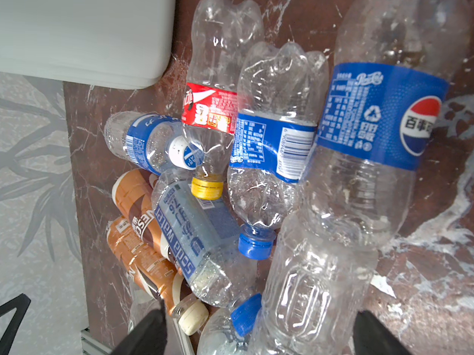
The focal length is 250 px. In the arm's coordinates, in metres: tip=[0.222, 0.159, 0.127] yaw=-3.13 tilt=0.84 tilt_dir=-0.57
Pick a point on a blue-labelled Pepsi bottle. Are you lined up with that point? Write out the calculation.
Blue-labelled Pepsi bottle: at (381, 113)
Going straight down, the gripper lands at: (332, 269)
Offset right in the picture ~ 0.026 m
Offset up in the picture ~ 0.078 m
Picture right, in the arm's axes = (cos(yaw), sin(yaw)) = (cos(-3.13), sin(-3.13)) = (-1.000, -0.012)
Picture up, in the arm's axes = (-sin(yaw), cos(yaw)) = (0.012, -1.000)
Move = offset right * picture right + offset up * picture up = 0.026 * (-1.000, -0.012) + 0.078 * (0.012, -1.000) = (-0.025, -0.078) m
Goal = tip + move = (0.222, 0.159) + (-0.025, -0.078) = (0.197, 0.081) m
Length of the move = sqrt((-0.025)**2 + (-0.078)**2) = 0.082 m
Lined up (within 0.02 m)? 0.082 >= 0.02, so no
